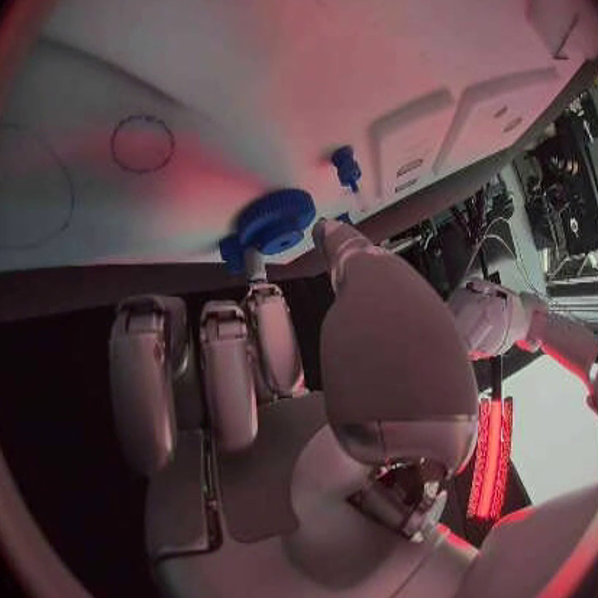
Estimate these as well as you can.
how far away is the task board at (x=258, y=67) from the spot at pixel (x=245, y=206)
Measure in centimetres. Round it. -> 8 centimeters
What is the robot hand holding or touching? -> The robot hand appears to be touching the blue gear piece with its fingertips.
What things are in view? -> In view are a robot hand, a blue gear, a small blue peg-like part, a pale board, another robot arm and a glowing red light strip.
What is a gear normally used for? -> A gear is normally used to pass turning motion from one part of a machine to another.
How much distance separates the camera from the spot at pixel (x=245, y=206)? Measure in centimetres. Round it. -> 12 centimeters
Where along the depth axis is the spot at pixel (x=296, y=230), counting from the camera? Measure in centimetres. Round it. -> 14 centimeters
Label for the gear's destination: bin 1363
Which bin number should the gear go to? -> The gear should go to bin 1363.
